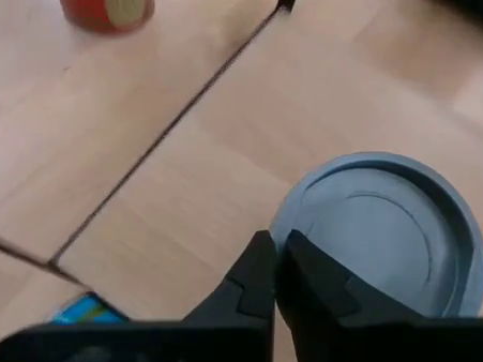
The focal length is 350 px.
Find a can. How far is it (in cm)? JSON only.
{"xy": [106, 16], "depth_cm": 23.5}
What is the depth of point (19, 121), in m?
0.216
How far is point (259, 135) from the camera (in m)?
0.185
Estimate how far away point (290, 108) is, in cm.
19.4
